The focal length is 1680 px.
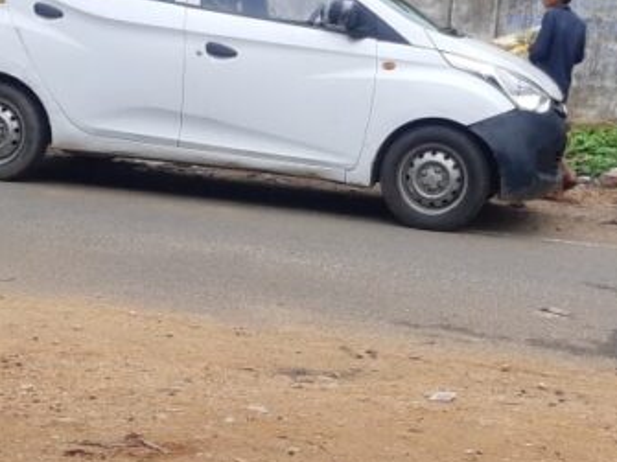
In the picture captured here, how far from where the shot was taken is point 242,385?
233 inches

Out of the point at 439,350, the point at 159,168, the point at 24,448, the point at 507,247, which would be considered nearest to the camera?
the point at 24,448

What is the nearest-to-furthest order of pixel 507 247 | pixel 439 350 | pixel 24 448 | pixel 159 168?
pixel 24 448 → pixel 439 350 → pixel 507 247 → pixel 159 168

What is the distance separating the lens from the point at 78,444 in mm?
4947

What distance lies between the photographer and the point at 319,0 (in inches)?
414

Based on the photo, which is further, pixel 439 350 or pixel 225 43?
pixel 225 43

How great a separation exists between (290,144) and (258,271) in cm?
203

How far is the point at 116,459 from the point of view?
4823 millimetres

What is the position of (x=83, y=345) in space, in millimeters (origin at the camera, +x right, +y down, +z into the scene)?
(-850, 431, 6421)

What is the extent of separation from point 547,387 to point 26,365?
6.41ft

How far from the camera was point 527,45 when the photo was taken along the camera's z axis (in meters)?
12.6

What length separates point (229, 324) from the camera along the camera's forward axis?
23.9 ft

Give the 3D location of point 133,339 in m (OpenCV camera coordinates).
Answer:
(-0.69, 0.43, 6.67)

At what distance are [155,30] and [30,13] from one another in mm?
867

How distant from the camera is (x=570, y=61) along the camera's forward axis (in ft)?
38.9

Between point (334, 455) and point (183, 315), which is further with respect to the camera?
point (183, 315)

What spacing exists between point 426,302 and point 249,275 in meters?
0.94

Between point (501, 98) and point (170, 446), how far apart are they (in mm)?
5689

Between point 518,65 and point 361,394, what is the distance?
511 cm

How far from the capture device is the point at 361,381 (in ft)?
20.4

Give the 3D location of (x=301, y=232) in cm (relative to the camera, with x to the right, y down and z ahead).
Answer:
(-4, 1, 995)

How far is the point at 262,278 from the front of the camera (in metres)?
8.45
